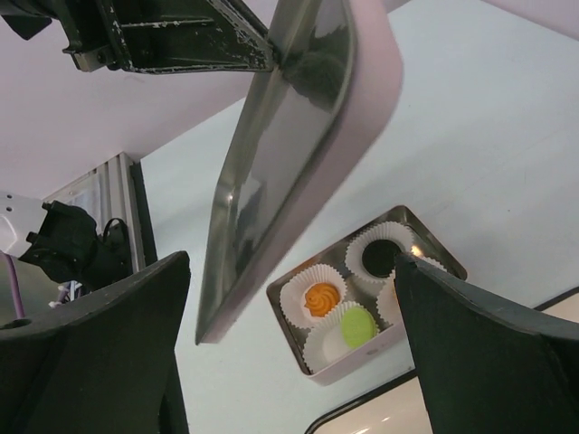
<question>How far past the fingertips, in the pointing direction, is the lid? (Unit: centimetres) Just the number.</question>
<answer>2.2</answer>
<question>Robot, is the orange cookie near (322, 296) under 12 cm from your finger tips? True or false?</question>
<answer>False.</answer>
